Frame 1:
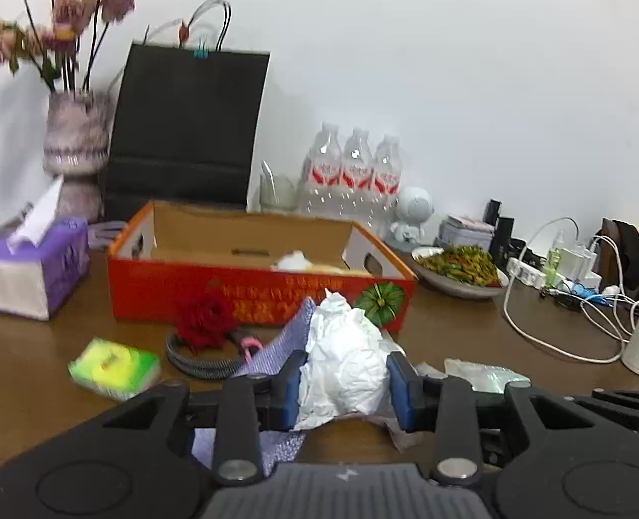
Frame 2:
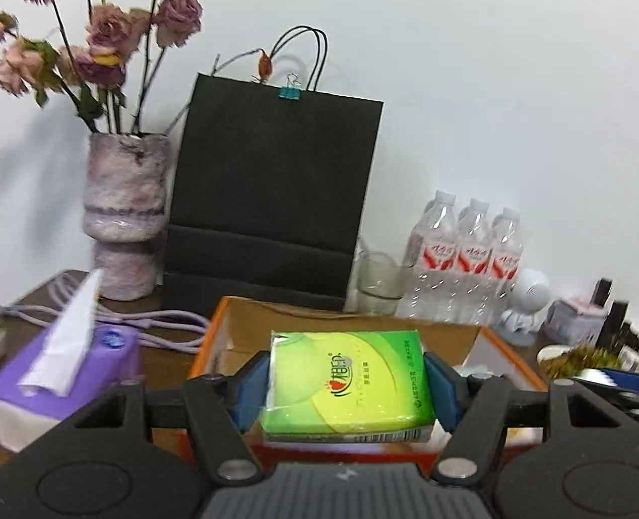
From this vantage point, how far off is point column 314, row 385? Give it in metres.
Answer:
It's roughly 0.129 m from the lens.
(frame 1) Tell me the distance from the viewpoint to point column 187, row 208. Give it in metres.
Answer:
Depth: 0.544 m.
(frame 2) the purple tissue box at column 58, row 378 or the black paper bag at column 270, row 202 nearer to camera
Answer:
I'd say the purple tissue box.
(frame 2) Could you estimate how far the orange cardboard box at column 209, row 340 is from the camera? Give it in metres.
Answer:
About 0.321 m from the camera.
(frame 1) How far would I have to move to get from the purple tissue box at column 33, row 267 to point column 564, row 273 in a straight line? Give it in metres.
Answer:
That's roughly 0.915 m.
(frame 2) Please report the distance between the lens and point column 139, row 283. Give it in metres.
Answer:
It's roughly 0.516 m from the lens.
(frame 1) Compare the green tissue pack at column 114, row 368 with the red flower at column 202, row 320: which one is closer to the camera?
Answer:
The green tissue pack.
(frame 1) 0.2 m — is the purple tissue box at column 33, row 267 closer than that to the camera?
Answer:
No
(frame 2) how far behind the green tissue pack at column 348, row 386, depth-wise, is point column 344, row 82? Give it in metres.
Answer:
It's 0.413 m deeper.
